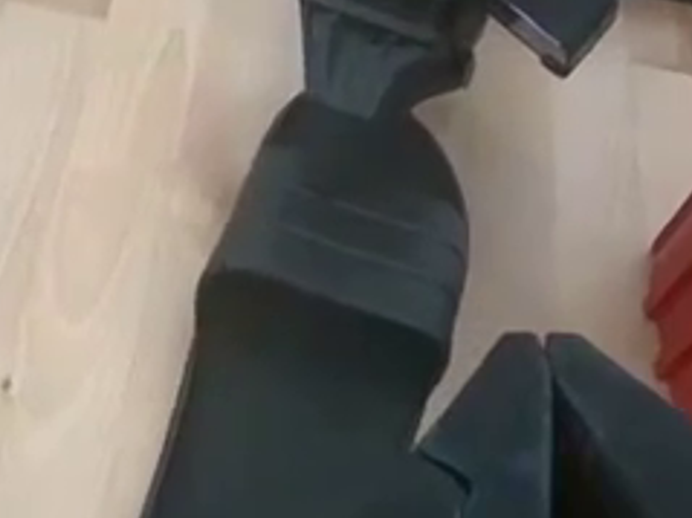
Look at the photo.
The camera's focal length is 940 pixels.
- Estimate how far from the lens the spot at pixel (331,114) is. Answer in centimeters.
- 39 cm
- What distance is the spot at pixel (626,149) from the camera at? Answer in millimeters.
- 505 mm
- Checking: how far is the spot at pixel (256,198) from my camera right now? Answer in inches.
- 15 in
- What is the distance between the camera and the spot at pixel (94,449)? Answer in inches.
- 15 in
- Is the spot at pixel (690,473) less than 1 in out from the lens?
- no
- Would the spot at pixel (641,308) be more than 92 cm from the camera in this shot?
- no
